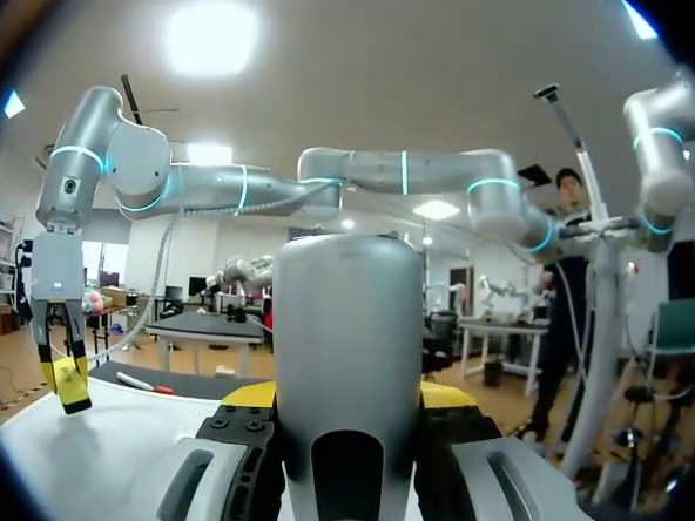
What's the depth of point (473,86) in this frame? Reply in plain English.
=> The camera is separated from point (473,86) by 143.8 cm.
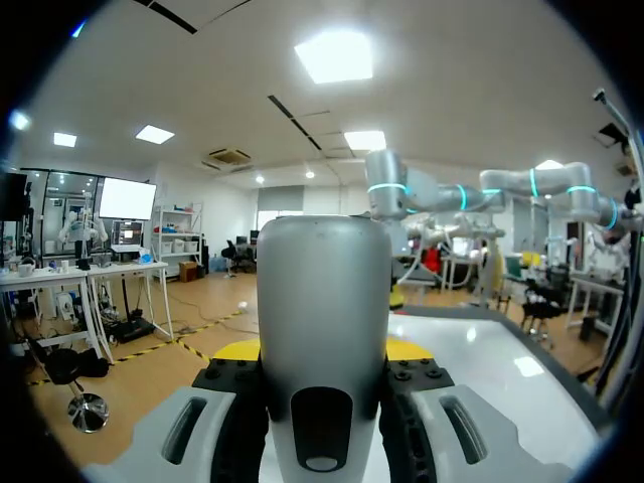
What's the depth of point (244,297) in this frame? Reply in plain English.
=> The camera is separated from point (244,297) by 321.1 cm.
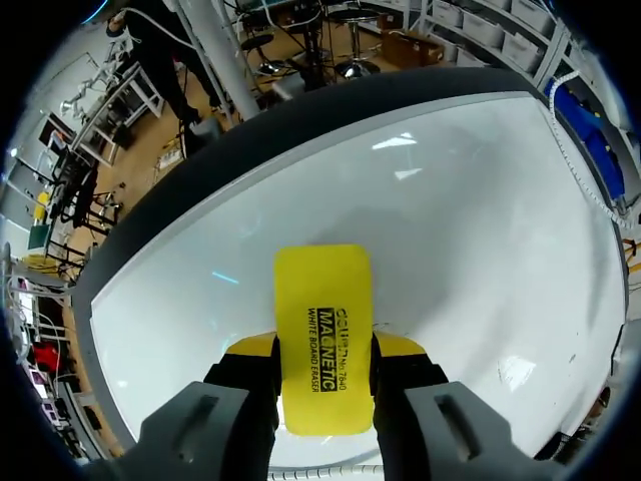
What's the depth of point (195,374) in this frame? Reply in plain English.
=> The camera is separated from point (195,374) by 12.3 cm.
